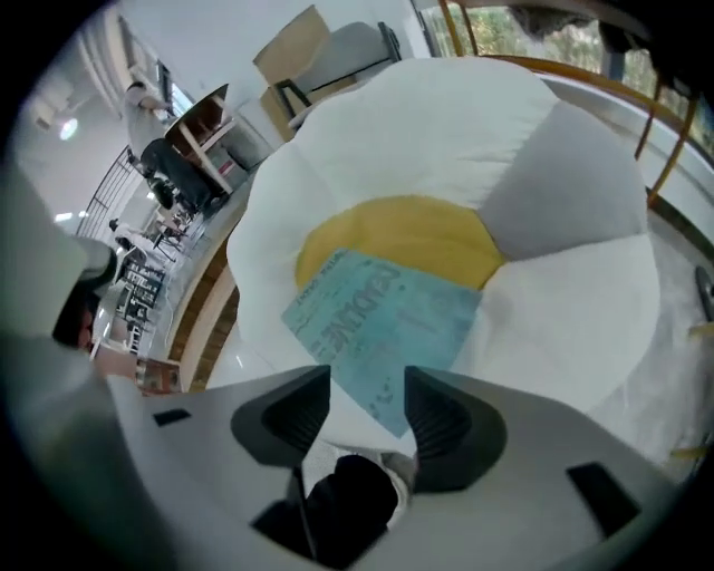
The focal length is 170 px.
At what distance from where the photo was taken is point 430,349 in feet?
0.52

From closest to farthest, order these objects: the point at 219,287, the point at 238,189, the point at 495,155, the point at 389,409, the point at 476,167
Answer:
the point at 389,409 → the point at 495,155 → the point at 476,167 → the point at 219,287 → the point at 238,189

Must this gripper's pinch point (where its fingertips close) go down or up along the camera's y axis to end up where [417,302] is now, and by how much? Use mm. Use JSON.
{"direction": "up", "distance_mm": 33}

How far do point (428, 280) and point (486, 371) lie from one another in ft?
0.41

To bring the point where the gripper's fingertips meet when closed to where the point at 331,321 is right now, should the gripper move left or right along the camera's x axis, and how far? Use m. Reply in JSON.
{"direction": "left", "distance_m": 0.035}

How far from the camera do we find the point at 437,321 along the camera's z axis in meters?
0.17

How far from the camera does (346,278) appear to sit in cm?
25.4

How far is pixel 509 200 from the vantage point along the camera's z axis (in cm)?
23.1

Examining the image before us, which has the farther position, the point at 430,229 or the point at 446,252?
the point at 430,229

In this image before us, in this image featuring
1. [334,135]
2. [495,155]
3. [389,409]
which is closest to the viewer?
[389,409]

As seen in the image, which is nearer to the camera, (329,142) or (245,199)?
(329,142)

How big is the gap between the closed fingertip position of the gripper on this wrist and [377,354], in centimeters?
7.6

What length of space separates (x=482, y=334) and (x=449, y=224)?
8.54 inches

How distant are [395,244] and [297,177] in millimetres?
328

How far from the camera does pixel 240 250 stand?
349 mm

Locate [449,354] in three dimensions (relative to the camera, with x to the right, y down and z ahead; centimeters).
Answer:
(8.6, 6.8, 14.9)

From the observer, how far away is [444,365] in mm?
145

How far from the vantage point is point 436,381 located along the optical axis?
68 millimetres

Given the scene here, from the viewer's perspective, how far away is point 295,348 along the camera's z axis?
256mm

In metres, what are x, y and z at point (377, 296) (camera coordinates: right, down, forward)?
(0.019, 0.014, 0.214)

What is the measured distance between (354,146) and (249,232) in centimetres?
34.4

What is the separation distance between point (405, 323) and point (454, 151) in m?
0.37

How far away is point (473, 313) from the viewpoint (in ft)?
0.52

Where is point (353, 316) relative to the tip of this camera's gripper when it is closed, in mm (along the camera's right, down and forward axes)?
(-6, -13, 107)

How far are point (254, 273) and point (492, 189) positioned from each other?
1.768 feet

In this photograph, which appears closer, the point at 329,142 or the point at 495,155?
the point at 495,155

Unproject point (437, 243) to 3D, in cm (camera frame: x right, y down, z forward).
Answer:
(13.0, -7.3, 27.0)
